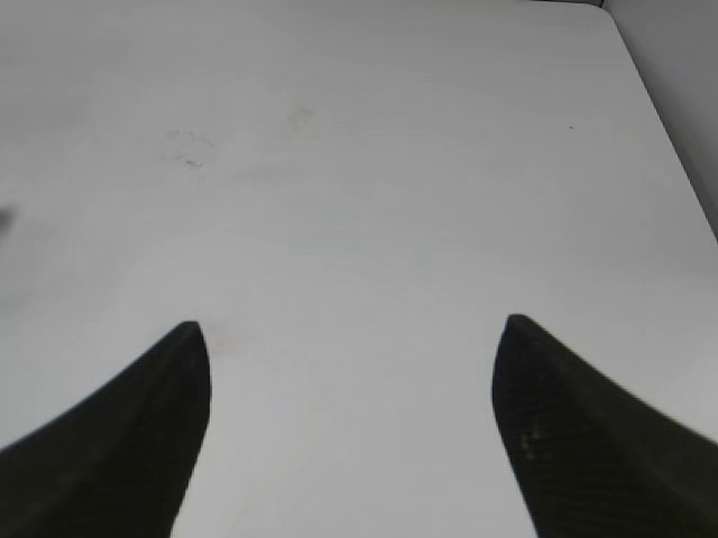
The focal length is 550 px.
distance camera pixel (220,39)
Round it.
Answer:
About 0.54 meters.
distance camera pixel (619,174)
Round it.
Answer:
About 0.44 meters.
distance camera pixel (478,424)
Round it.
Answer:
About 0.32 meters.
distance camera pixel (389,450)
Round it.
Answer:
About 0.31 meters.
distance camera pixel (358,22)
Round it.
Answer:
About 0.56 meters.
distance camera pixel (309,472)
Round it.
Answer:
About 0.30 meters.
